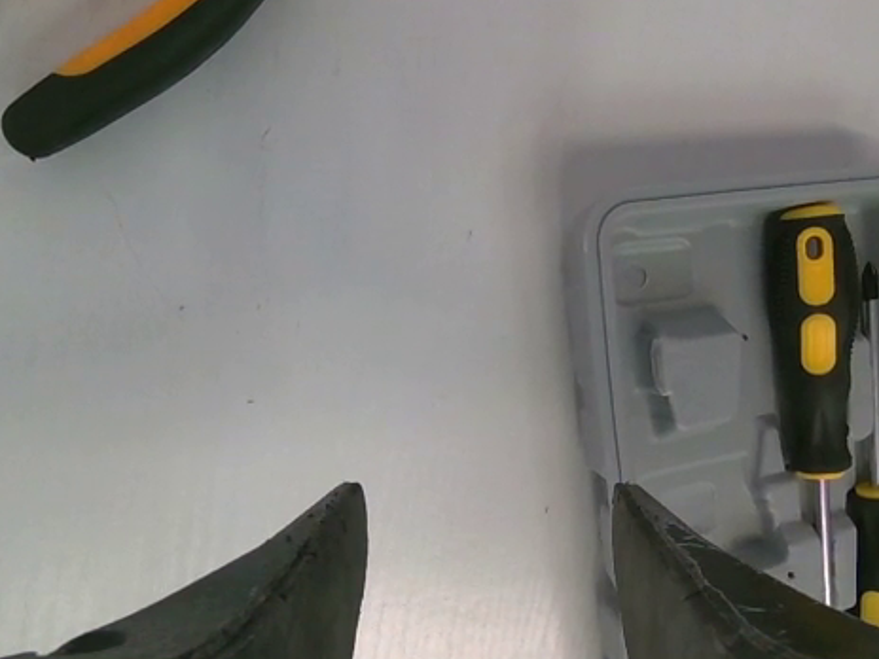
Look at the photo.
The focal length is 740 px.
Pretend the robot grabs the screwdriver located at 809,249 and brings it to the pliers located at 165,42. Does the gripper carry it left or right in the frame?
Answer: Left.
Down or up: in the picture, where is the pliers located at 165,42 compared with the screwdriver located at 809,249?
Answer: Up.
